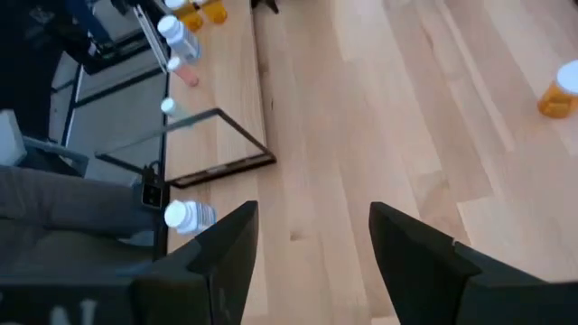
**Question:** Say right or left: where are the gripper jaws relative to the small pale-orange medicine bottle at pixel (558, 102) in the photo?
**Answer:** left

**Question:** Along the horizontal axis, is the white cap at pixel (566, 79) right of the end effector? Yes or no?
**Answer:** yes

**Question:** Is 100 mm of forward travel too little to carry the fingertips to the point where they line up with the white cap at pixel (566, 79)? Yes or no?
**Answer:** yes

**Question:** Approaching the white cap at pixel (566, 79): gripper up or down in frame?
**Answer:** up

